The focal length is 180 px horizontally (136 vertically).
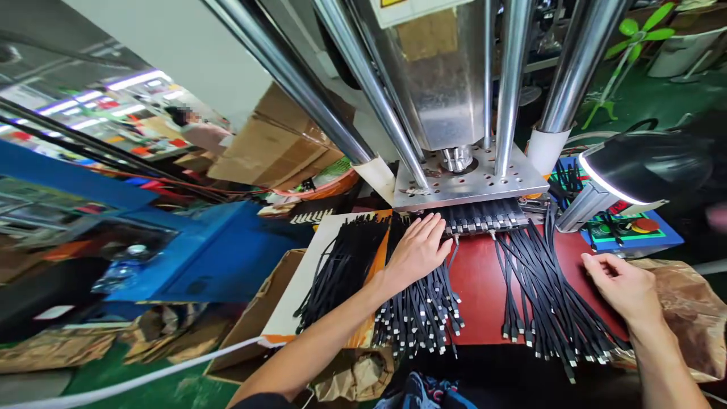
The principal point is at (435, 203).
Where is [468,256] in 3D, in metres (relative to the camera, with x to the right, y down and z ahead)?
(0.076, 0.163, 0.411)

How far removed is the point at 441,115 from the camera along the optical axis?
0.24 meters

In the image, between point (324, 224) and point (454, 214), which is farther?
point (324, 224)

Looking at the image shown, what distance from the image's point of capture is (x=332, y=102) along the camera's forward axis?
297 mm

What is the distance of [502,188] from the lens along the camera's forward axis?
0.33 metres

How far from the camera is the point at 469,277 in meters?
0.38

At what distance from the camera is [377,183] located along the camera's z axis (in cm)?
42.2

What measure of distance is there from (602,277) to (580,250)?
98 mm

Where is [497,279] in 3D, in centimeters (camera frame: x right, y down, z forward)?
(12.6, 20.4, 36.0)

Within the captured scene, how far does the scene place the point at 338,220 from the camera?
587 millimetres

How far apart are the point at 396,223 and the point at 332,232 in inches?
7.88

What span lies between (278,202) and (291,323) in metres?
0.61

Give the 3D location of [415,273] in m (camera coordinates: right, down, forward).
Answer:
(-0.031, 0.146, 0.282)

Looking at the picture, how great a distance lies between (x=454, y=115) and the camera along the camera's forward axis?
24.5 centimetres

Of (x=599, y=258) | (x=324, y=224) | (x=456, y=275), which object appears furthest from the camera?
(x=324, y=224)

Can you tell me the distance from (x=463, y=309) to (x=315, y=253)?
16.41 inches

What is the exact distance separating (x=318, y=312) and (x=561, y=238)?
535mm

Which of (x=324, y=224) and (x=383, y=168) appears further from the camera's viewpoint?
(x=324, y=224)

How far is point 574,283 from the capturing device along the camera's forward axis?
325mm

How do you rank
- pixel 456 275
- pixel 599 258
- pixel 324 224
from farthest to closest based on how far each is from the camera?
1. pixel 324 224
2. pixel 456 275
3. pixel 599 258

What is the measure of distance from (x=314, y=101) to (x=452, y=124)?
8.93 inches

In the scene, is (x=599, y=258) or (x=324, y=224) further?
(x=324, y=224)

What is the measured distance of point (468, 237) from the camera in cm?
45.1
